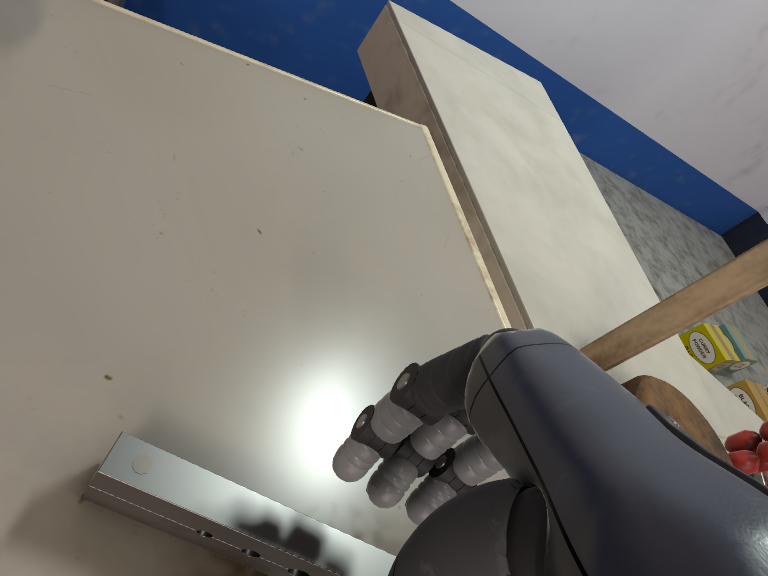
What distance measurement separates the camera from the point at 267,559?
8.20 inches

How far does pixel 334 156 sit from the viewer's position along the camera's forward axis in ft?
1.38

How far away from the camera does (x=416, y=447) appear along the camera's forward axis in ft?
0.64

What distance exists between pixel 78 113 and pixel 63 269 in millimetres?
109

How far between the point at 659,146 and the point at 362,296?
2.03 m

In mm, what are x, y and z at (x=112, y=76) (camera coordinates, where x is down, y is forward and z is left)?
(-133, 330, 170)

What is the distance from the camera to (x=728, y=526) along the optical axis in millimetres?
68

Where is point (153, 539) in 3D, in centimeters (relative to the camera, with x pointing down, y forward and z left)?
(9.8, 20.5, 9.0)

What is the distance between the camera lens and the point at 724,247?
2.38 metres

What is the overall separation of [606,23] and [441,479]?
1745 millimetres

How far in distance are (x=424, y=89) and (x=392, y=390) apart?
0.61 meters

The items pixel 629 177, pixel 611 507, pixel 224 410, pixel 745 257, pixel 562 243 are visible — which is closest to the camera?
pixel 611 507

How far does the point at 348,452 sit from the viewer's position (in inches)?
7.48

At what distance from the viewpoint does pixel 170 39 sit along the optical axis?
38.4 cm

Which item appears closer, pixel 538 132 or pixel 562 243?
pixel 562 243

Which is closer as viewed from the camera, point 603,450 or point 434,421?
point 603,450

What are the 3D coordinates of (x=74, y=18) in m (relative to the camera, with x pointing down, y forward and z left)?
(-0.174, 0.340, 0.200)

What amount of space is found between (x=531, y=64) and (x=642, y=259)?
0.71 metres

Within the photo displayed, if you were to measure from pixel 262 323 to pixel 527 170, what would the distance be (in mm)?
557

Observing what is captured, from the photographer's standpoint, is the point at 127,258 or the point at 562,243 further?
the point at 562,243

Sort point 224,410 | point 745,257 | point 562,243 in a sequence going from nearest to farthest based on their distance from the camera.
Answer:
point 224,410
point 745,257
point 562,243

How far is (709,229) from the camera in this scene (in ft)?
7.89

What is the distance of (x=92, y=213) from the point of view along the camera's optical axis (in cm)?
26.9
